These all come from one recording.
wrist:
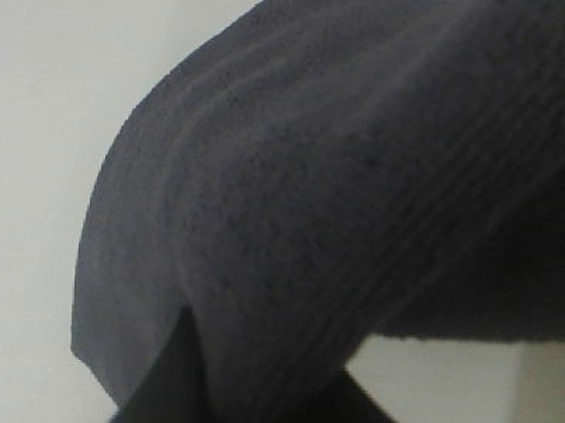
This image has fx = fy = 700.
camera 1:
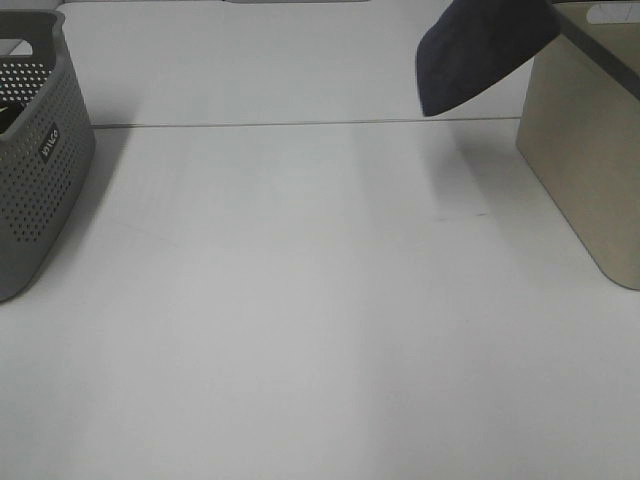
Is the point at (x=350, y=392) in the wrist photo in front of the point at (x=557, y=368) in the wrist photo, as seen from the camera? yes
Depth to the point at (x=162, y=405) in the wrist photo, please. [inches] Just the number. 3.4
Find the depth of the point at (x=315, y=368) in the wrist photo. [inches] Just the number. 3.6
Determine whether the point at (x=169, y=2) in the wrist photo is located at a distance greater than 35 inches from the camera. no
